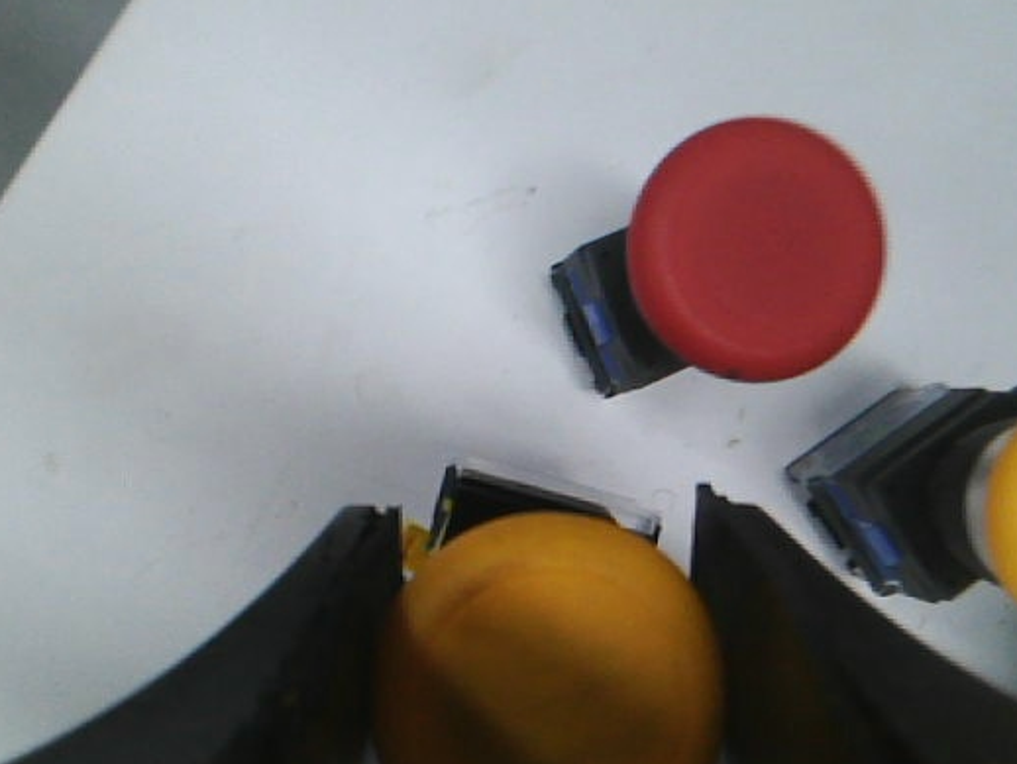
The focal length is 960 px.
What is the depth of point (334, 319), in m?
0.20
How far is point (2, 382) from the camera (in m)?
0.19
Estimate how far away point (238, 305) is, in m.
0.20
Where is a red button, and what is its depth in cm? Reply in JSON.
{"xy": [758, 220], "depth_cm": 13.2}
